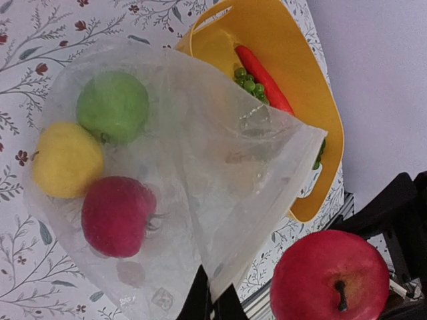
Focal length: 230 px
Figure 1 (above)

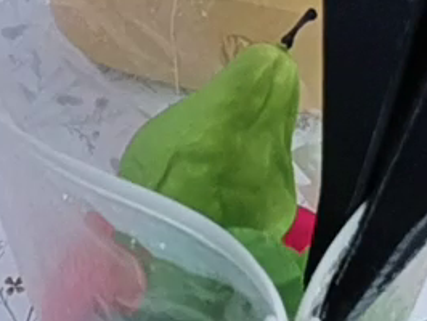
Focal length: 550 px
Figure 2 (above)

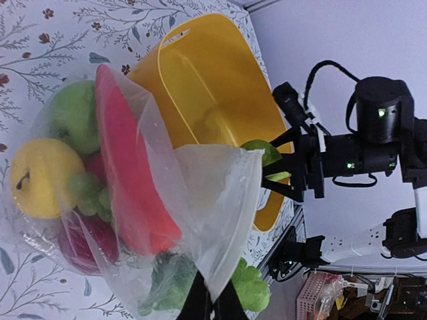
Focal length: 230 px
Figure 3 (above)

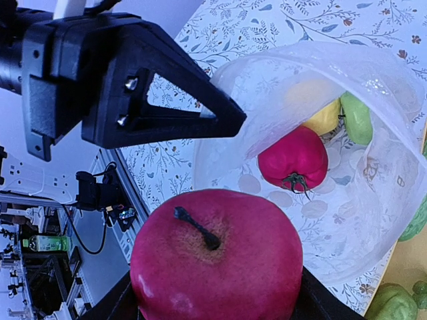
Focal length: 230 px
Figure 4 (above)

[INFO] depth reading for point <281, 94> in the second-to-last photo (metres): 0.24
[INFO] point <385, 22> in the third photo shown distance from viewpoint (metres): 0.44
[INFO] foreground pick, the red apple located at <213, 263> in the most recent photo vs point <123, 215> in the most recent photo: red apple located at <213, 263> in the most recent photo
